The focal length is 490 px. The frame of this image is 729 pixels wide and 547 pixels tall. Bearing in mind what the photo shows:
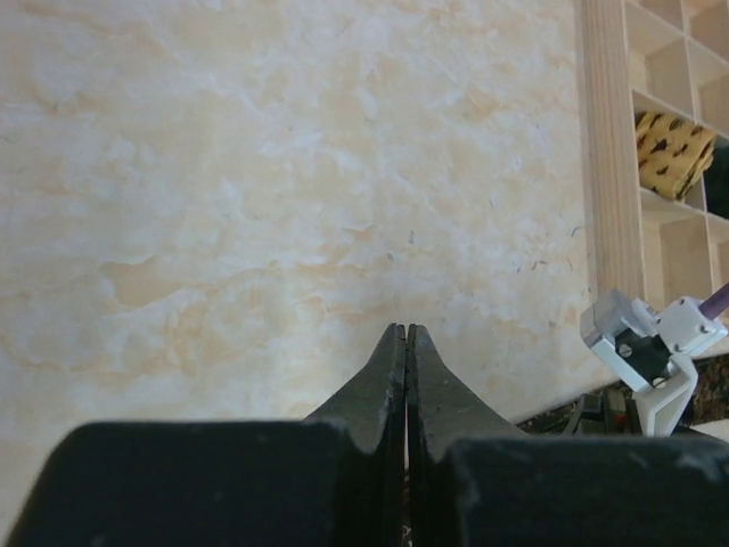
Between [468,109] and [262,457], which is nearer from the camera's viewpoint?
[262,457]

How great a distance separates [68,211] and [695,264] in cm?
54.0

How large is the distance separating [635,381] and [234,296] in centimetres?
23.0

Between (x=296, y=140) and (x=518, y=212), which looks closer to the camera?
(x=296, y=140)

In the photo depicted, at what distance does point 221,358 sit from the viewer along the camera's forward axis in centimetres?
30.5

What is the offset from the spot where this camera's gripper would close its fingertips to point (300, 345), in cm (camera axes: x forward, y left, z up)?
(17.8, 5.4, -2.8)

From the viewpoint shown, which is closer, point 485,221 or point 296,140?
point 296,140

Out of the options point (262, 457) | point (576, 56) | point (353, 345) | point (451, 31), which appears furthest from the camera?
point (576, 56)

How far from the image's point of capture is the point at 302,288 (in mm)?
335

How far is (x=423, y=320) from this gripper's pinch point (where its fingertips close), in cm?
22.3

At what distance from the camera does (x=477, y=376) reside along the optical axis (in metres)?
0.38

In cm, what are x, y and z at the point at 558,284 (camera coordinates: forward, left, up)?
(43.6, -17.8, -1.0)

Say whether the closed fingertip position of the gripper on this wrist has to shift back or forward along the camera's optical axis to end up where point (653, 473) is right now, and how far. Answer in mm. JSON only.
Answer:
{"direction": "back", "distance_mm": 118}

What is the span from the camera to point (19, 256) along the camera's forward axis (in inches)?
10.75

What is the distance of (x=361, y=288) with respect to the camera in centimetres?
35.3

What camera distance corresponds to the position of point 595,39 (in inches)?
20.07

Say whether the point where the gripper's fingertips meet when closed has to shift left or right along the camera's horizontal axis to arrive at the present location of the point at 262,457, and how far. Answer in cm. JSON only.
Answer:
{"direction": "left", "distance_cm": 2.0}

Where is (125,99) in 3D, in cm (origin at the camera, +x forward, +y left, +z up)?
(31.1, 14.5, 10.6)

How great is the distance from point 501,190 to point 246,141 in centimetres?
22.0

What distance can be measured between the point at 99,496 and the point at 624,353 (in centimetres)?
22.2

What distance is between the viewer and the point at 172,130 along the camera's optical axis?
31.9 centimetres

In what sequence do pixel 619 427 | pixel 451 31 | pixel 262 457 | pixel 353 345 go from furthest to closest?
pixel 451 31
pixel 619 427
pixel 353 345
pixel 262 457

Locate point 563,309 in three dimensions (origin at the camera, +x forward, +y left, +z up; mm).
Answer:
(433, -181, -32)

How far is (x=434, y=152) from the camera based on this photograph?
0.40 m

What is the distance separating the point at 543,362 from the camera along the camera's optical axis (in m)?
0.41

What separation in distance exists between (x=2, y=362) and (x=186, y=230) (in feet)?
0.37

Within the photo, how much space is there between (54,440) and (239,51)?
0.868ft
